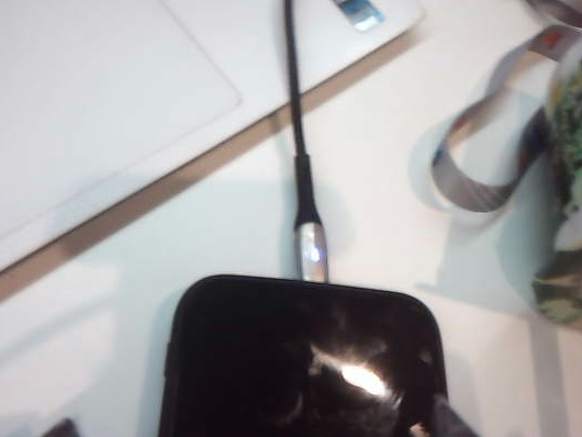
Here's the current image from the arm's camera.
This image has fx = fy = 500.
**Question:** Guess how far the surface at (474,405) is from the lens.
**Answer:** 15.5 cm

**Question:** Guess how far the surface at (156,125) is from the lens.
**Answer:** 15.1 cm

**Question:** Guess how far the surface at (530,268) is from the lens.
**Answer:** 18.0 cm

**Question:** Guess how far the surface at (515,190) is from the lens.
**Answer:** 18.9 cm

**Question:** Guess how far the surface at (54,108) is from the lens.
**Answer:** 14.3 cm

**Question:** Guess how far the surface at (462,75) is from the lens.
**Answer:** 20.5 cm

